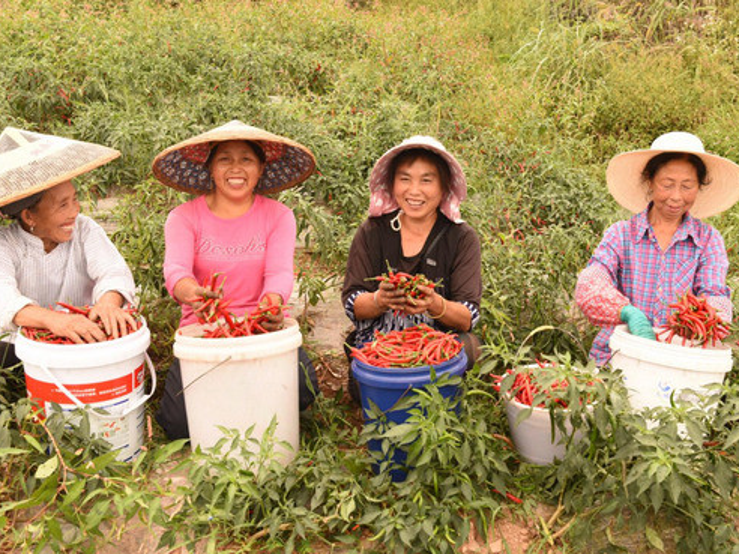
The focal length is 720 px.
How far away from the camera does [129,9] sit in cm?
709

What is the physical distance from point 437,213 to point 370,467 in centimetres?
113

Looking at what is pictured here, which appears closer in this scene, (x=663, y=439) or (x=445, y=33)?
(x=663, y=439)

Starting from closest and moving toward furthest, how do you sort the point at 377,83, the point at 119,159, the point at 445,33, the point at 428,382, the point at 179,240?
1. the point at 428,382
2. the point at 179,240
3. the point at 119,159
4. the point at 377,83
5. the point at 445,33

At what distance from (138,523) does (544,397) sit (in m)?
1.39

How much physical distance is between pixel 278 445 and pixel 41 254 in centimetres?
123

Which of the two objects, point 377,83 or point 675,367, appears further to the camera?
point 377,83

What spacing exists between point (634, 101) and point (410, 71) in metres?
1.97

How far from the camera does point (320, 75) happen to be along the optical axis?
6340 millimetres

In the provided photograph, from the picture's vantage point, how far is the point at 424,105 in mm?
6102

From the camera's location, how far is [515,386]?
8.47 ft

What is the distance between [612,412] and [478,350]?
88 cm

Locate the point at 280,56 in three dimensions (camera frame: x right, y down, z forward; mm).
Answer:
(-755, -1867, 6047)

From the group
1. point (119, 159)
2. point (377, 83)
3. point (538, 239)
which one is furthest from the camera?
point (377, 83)

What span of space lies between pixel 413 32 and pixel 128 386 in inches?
217

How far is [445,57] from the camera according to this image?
6.67 meters

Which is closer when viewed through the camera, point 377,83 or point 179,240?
point 179,240

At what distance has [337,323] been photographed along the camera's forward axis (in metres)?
3.89

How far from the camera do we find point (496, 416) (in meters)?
2.82

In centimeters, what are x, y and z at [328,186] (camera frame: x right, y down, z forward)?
(-27, -59, 468)

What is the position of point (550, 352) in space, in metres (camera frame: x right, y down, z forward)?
(0.87, 0.36, 3.43)

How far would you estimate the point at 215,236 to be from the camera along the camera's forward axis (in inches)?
119

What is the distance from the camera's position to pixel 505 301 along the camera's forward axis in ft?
11.4
